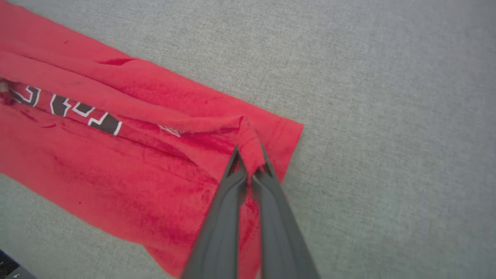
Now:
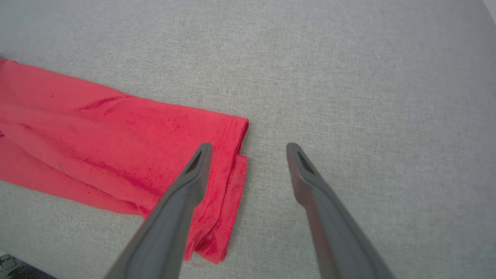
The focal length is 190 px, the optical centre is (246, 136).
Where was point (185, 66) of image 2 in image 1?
[217, 59]
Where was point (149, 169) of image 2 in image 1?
[157, 187]
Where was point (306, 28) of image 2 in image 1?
[375, 36]
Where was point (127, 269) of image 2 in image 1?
on the gripper
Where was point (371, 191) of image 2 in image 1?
[427, 265]
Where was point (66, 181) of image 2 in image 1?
[54, 178]
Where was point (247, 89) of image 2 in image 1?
[292, 104]
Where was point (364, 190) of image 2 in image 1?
[419, 263]
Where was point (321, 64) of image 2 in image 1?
[390, 88]
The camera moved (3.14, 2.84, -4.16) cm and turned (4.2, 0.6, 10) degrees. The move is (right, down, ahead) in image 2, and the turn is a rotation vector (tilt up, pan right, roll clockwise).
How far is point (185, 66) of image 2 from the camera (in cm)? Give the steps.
In image 1: (217, 59)
Lens distortion: small
Corrected for the turn = (217, 59) rotated by (-4.2, -0.6, -10) degrees = (204, 81)
Shift in x = 204 - 185 = 19 px
Pixels from centre = 204 - 246 = -42 px
Depth = (focal length · move right - pixels from centre · move ahead) / shift = (190 · 3.14 - (-42) · (-4.16)) / 19 = (596.6 - 174.72) / 19 = 421.88 / 19 = 22.2 cm
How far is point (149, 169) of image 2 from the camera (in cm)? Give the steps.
In image 1: (157, 187)
Lens distortion: small
Corrected for the turn = (157, 187) rotated by (-4.2, -0.6, -10) degrees = (164, 218)
Shift in y = 218 - 169 = 49 px
Pixels from centre = 218 - 136 = 82 px
Depth = (focal length · move down - pixels from centre · move ahead) / shift = (190 · 2.84 - 82 · (-4.16)) / 49 = (539.6 - (-341.12)) / 49 = 880.72 / 49 = 18.0 cm
